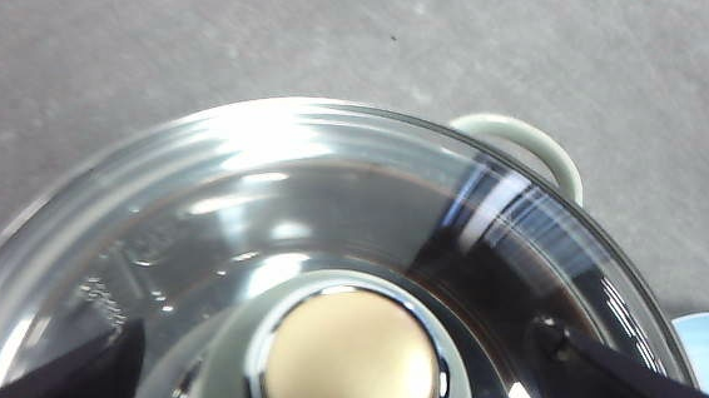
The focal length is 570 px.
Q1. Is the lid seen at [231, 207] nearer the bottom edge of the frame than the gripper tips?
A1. no

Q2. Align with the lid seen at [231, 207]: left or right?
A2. left

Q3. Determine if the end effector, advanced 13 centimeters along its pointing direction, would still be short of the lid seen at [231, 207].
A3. no

